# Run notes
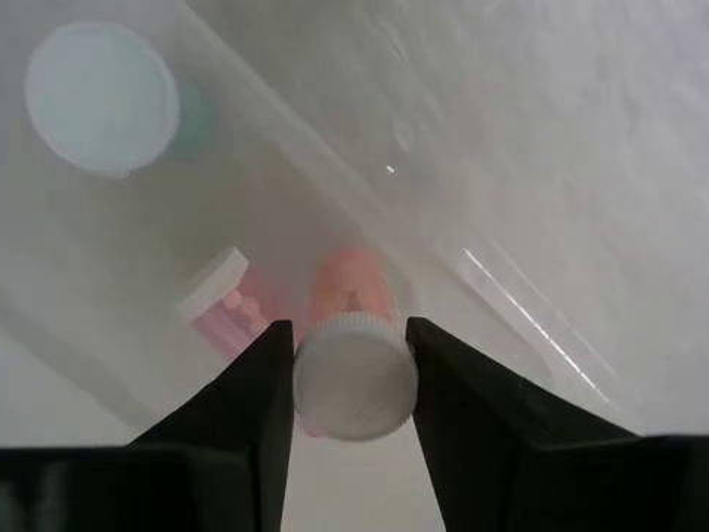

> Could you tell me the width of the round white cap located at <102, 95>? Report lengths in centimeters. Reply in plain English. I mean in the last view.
Something like 2.6 centimetres.
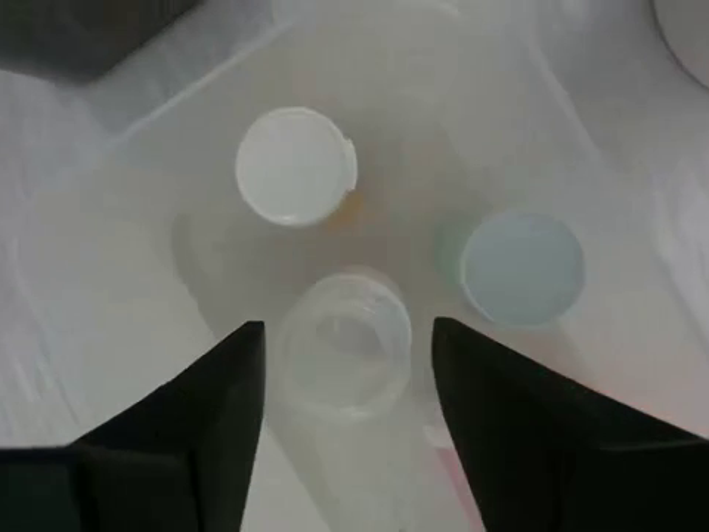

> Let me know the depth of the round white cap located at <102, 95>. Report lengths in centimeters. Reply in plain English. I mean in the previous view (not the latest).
About 9.0 centimetres.
